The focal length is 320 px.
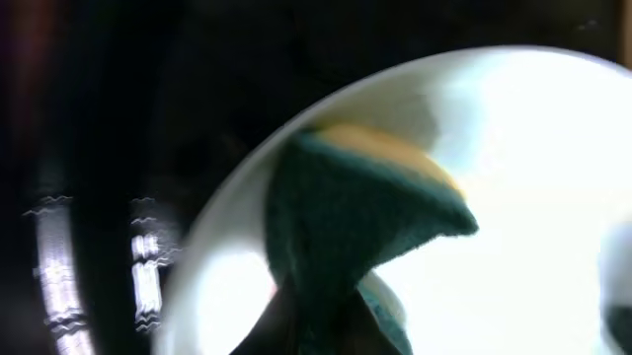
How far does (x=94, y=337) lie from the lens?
4.10 inches

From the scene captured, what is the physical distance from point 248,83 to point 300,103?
0.015m

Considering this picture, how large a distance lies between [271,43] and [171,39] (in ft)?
0.082

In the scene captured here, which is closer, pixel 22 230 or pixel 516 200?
pixel 22 230

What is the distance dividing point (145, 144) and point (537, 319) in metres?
0.157

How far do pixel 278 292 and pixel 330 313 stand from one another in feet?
0.043

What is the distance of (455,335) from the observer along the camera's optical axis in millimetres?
127

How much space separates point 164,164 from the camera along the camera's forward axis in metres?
0.090

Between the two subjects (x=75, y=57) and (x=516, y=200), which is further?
(x=516, y=200)

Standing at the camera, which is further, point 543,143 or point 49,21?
point 543,143

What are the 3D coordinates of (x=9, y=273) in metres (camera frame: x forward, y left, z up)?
(0.092, 0.090, -0.028)

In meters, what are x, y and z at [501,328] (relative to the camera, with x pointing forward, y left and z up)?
(0.128, -0.073, -0.061)

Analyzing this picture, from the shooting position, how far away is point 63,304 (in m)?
0.099

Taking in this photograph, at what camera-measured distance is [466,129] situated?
0.099 meters

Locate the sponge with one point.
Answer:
(345, 217)

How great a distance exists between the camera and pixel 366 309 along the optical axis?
0.070 metres

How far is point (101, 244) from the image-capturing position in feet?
0.310

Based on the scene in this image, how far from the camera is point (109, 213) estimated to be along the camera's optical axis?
3.62 inches

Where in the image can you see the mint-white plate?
[534,197]
